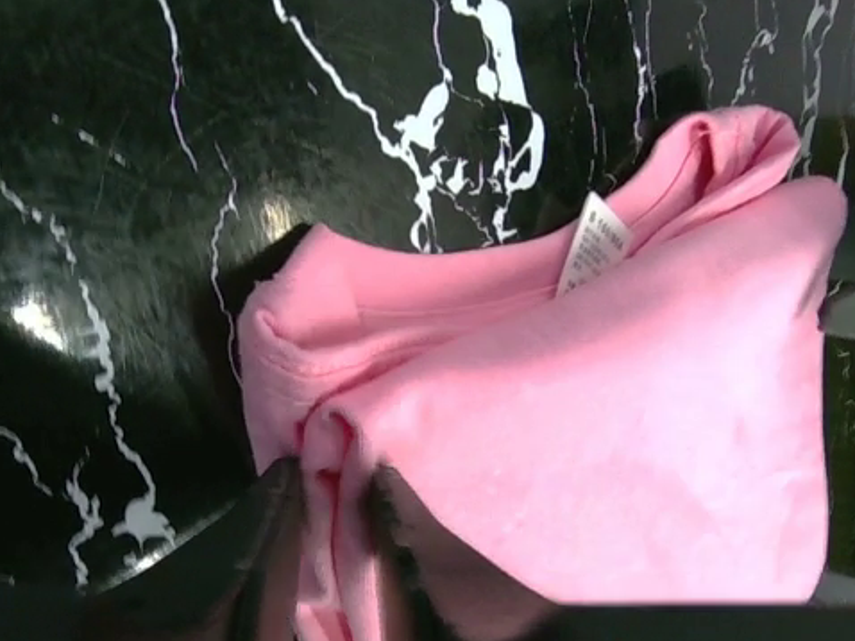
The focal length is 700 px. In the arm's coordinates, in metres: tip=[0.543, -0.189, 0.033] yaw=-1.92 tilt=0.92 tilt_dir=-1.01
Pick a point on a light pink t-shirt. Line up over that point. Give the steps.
Light pink t-shirt: pixel (616, 437)
Where the gripper would land: (337, 480)
Error right in the picture ~ 0.088 m
Error up in the picture ~ -0.001 m
Picture right, in the arm's axes = (cos(yaw), sin(yaw)) = (cos(-1.92), sin(-1.92)) = (-0.342, -0.940)
Picture up, in the arm's axes = (-sin(yaw), cos(yaw)) = (0.940, -0.342)
Move = error right * picture right + error up * picture up = 0.088 * (-0.342, -0.940) + (-0.001) * (0.940, -0.342) = (-0.031, -0.082) m
New position = tip + move = (0.543, -0.189) + (-0.031, -0.082) = (0.512, -0.271) m
Distance to move = sqrt((-0.031)**2 + (-0.082)**2) = 0.088 m
Lined up already (within 0.02 m)? 0.088 >= 0.02, so no
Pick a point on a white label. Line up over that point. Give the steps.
White label: pixel (603, 239)
Where the gripper would land: (337, 480)
Error right in the picture ~ 0.100 m
Error up in the picture ~ 0.053 m
Picture right, in the arm's axes = (cos(yaw), sin(yaw)) = (cos(-1.92), sin(-1.92)) = (-0.342, -0.940)
Picture up, in the arm's axes = (-sin(yaw), cos(yaw)) = (0.940, -0.342)
Move = error right * picture right + error up * picture up = 0.100 * (-0.342, -0.940) + 0.053 * (0.940, -0.342) = (0.016, -0.112) m
New position = tip + move = (0.543, -0.189) + (0.016, -0.112) = (0.559, -0.301) m
Distance to move = sqrt(0.016**2 + (-0.112)**2) = 0.113 m
Lined up already (within 0.02 m)? 0.113 >= 0.02, so no
